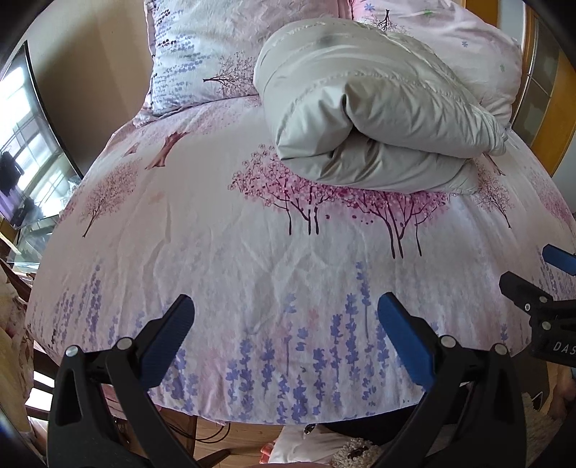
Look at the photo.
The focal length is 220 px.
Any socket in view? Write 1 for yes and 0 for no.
0
